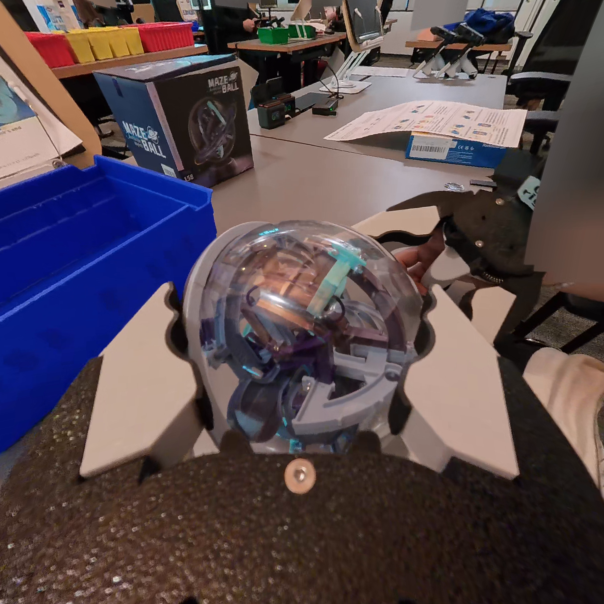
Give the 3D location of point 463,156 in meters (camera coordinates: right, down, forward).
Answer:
(0.348, -0.313, 0.545)

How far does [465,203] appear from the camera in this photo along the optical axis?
0.665 feet

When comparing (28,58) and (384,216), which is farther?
(28,58)

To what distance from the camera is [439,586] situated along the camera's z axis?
1.49 inches

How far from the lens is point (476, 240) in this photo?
0.634ft

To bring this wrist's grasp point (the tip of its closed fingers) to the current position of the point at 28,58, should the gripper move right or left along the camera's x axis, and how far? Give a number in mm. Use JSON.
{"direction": "left", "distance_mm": 331}

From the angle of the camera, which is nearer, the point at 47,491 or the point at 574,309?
the point at 47,491

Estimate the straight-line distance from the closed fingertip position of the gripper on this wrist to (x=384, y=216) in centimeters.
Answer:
10.4

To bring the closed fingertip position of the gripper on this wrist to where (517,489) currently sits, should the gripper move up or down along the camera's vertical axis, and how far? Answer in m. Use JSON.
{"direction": "down", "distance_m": 0.053}

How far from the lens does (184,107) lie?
1.284 ft

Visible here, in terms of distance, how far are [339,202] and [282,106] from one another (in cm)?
48.2

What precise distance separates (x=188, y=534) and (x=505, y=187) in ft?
2.72

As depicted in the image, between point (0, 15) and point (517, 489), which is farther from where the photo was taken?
point (0, 15)

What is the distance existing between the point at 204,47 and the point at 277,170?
6.344ft

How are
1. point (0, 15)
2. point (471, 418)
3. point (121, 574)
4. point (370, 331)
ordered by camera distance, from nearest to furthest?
1. point (121, 574)
2. point (471, 418)
3. point (370, 331)
4. point (0, 15)

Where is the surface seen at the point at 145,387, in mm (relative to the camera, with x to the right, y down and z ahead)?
(-44, 24, 72)

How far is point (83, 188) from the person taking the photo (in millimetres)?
337

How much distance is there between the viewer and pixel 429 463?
0.06 metres

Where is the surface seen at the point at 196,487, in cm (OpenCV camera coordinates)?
(-2.0, 3.5, 4.8)

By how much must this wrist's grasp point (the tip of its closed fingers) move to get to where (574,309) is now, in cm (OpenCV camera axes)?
(38.8, 2.4, 20.8)

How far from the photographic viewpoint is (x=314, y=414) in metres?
0.12

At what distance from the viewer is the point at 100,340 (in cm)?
23.4

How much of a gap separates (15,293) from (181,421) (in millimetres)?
409

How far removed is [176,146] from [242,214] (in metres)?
0.14

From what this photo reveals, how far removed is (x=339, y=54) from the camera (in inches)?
126.82

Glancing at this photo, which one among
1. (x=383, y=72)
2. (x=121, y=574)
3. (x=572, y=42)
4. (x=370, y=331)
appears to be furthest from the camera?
(x=572, y=42)

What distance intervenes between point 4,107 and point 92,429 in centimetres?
45.0
